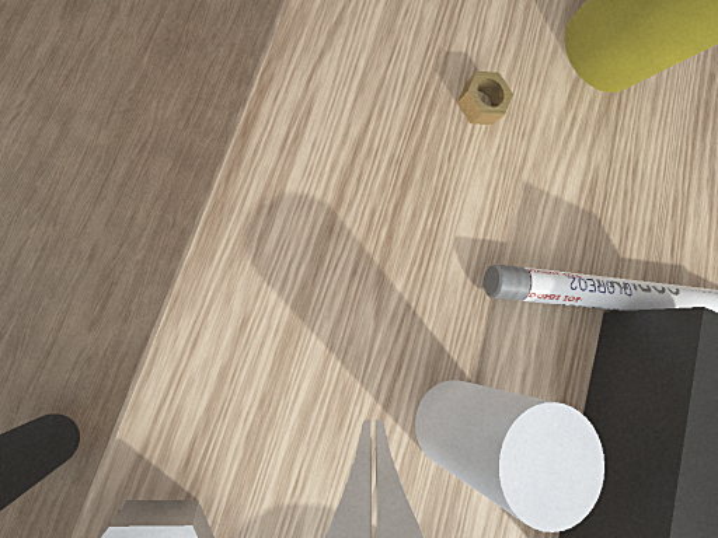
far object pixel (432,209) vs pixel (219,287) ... pixel (432,209)
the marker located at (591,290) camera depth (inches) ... 7.3
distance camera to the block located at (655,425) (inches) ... 6.3
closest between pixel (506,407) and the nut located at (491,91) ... pixel (506,407)
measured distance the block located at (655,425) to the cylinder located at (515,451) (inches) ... 3.1
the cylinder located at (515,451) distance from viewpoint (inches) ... 4.7
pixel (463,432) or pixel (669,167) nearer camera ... pixel (463,432)
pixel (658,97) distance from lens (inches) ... 9.0
